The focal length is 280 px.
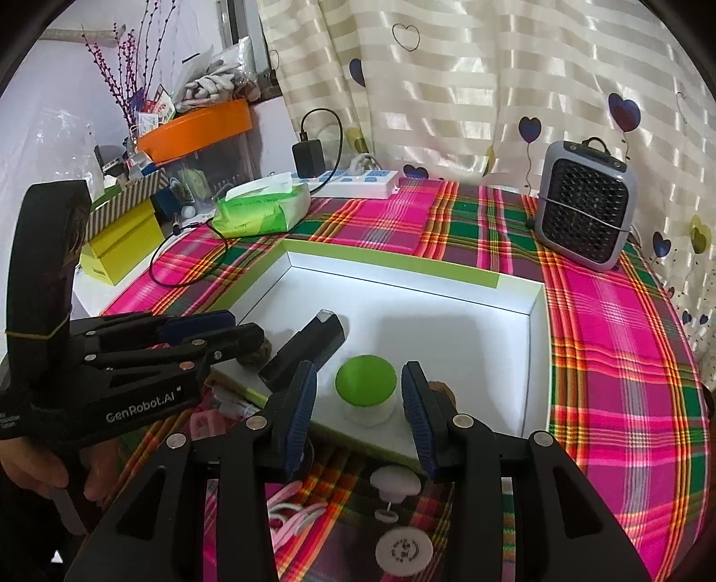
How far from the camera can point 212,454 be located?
0.212 ft

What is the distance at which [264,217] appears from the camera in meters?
0.334

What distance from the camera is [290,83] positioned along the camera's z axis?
0.398 meters

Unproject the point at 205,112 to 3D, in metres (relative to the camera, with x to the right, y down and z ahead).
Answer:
(-0.281, -0.349, 0.365)

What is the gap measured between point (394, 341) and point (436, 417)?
0.399 ft

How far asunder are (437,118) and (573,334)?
381mm

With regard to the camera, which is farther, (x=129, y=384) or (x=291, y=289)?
(x=291, y=289)

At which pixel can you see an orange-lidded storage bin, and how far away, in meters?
(197, 130), 0.375 meters

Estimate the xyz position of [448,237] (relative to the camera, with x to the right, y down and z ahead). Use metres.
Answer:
(0.107, -0.073, 0.303)

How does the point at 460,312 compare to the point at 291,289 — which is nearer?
the point at 460,312

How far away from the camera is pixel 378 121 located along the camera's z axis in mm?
402

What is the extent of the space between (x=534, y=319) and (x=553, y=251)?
146 mm

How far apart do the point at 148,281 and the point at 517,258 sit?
492 millimetres

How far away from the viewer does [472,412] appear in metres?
0.151

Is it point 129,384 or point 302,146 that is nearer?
point 129,384

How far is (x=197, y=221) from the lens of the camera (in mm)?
431

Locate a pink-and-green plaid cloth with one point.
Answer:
(604, 358)

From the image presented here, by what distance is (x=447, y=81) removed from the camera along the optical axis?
31.3 centimetres

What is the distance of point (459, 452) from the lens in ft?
0.221
